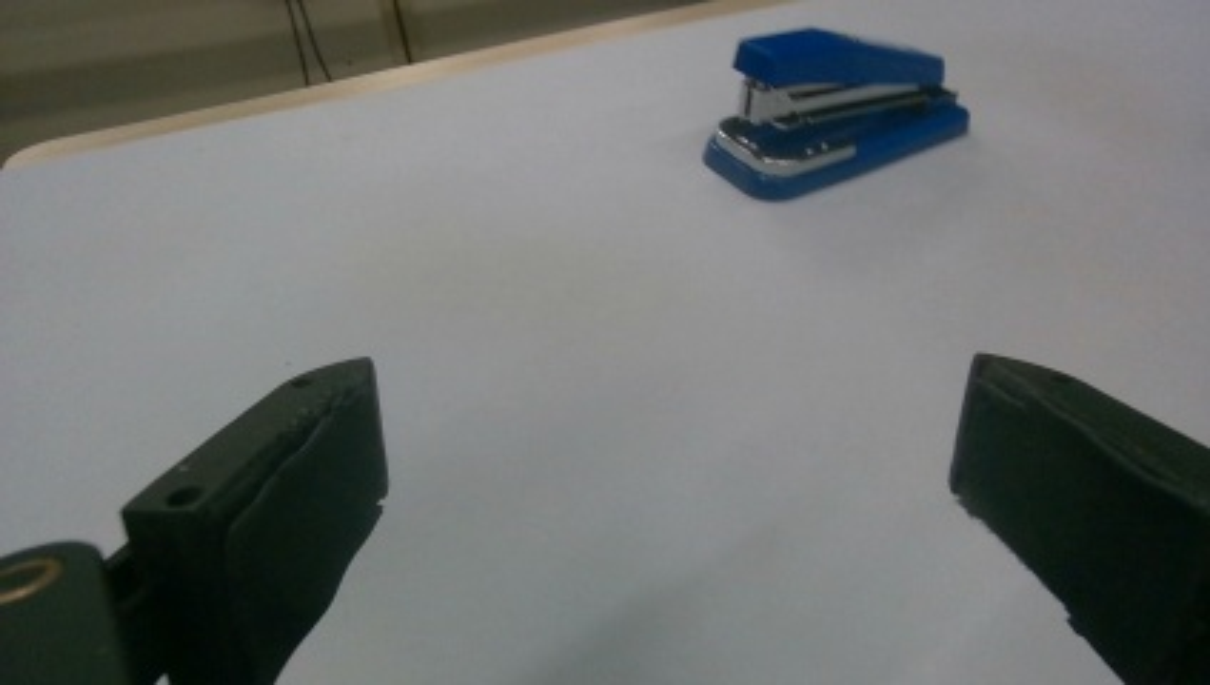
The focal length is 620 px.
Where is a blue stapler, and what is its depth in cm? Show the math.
Pixel: (846, 104)
Endpoints: (710, 138), (943, 60)
Apparent size = √((943 − 710)² + (138 − 60)²) = 246 px
Physical size ≈ 11.7 cm
Distance from the camera = focal length × physical size ÷ apparent size = 620 × 11.7 ÷ 246 = 29.5 cm
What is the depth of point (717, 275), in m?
0.237
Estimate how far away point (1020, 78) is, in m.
0.362
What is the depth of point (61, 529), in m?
0.166
